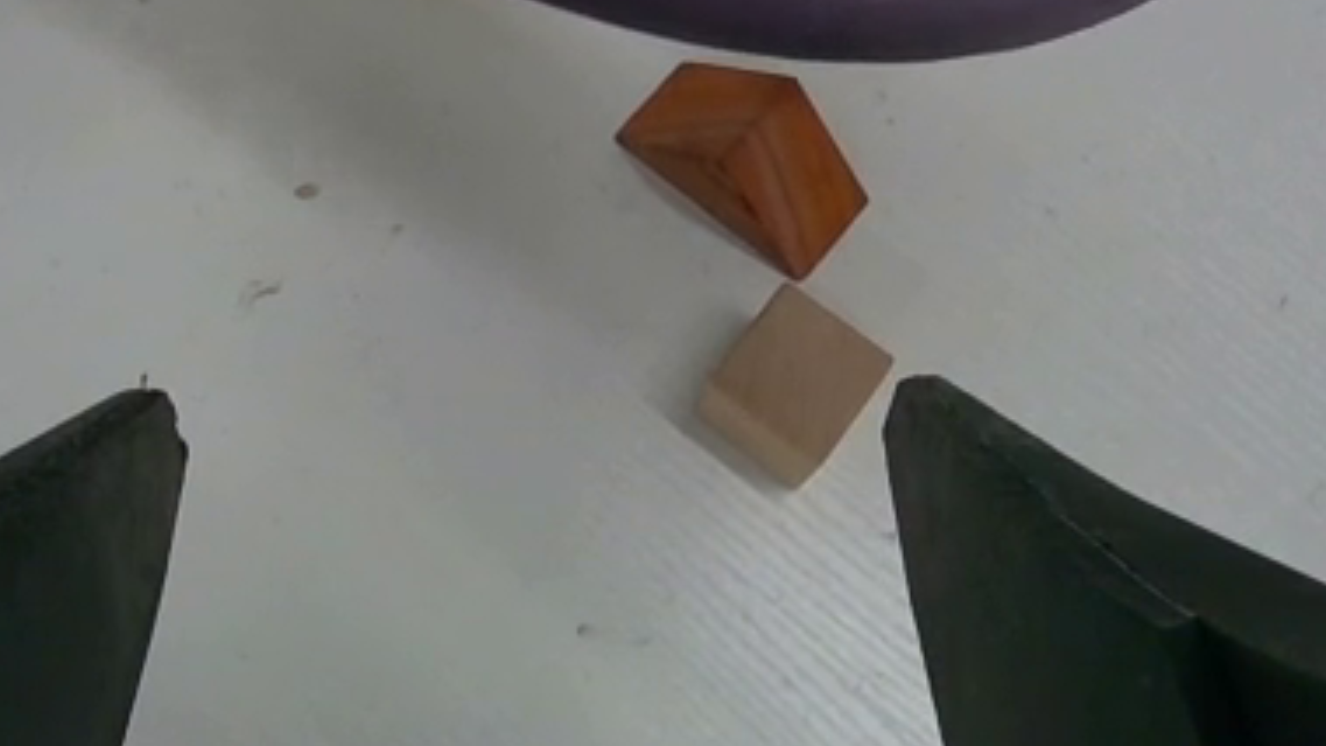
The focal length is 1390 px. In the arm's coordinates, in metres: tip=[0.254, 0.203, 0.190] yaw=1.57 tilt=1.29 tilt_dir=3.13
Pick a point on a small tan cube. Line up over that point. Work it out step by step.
Small tan cube: pixel (802, 373)
Going straight down, the gripper lands at: (534, 634)
Offset right in the picture ≈ 0.058 m
Offset up in the picture ≈ 0.050 m
Picture right, in the arm's axes = (cos(yaw), sin(yaw)) = (cos(1.57), sin(1.57)) = (0.001, 1.000)
Picture up, in the arm's axes = (-sin(yaw), cos(yaw)) = (-1.000, 0.001)
Move = offset right × picture right + offset up × picture up = 0.058 × (0.001, 1.000) + 0.050 × (-1.000, 0.001) = (-0.050, 0.058) m
Goal = tip + move = (0.254, 0.203) + (-0.050, 0.058) = (0.204, 0.261) m
Length of the move = √((-0.050)² + 0.058²) = 0.077 m
Lined up already (within 0.02 m)? 0.077 ≥ 0.02, so no
